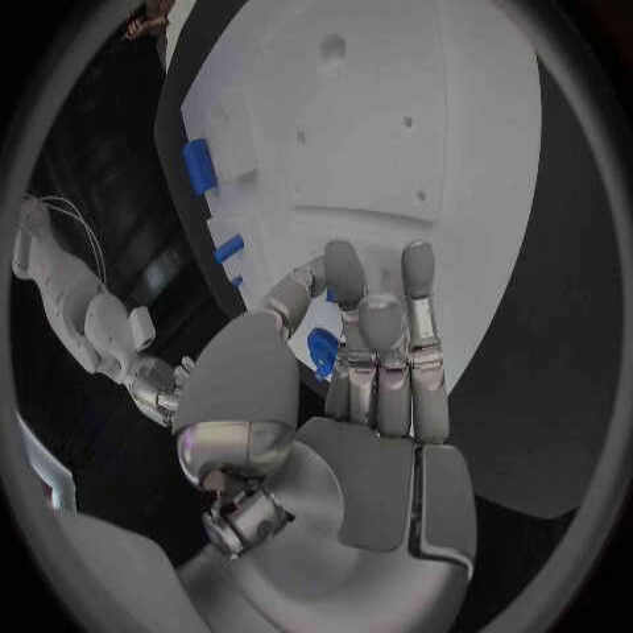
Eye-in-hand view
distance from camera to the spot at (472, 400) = 126 millimeters.
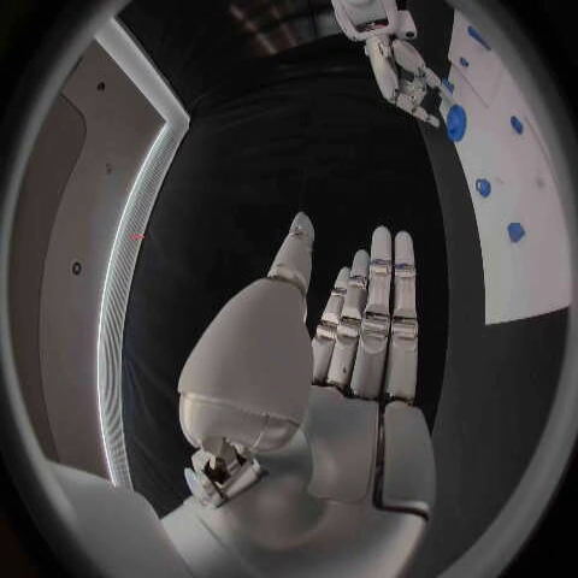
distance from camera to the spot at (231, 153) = 842 millimeters.
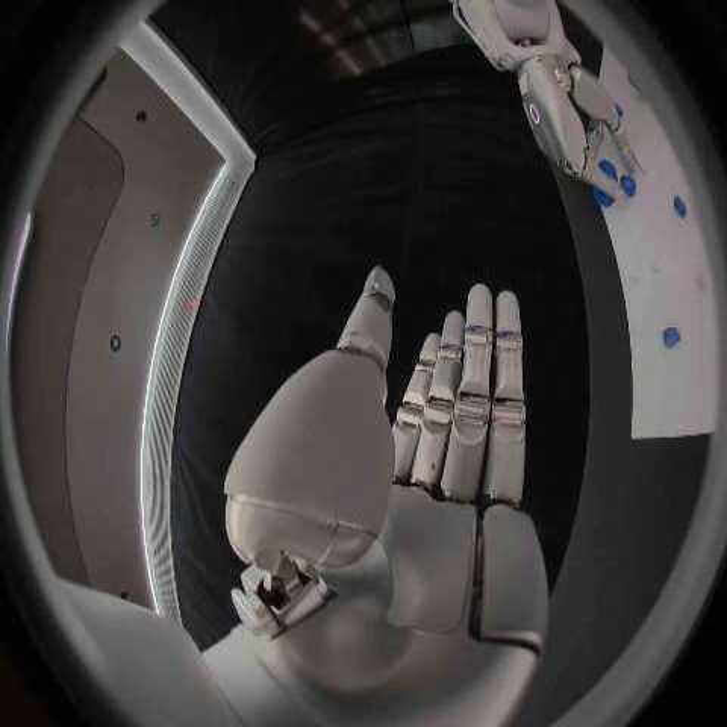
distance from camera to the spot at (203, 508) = 728 millimeters.
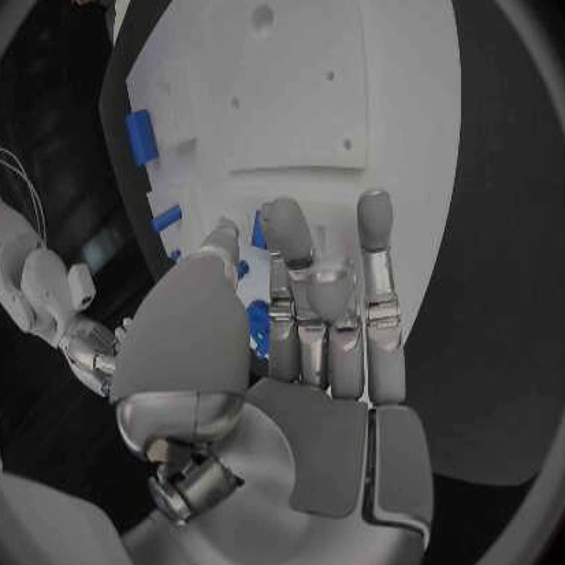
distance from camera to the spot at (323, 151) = 97 millimeters.
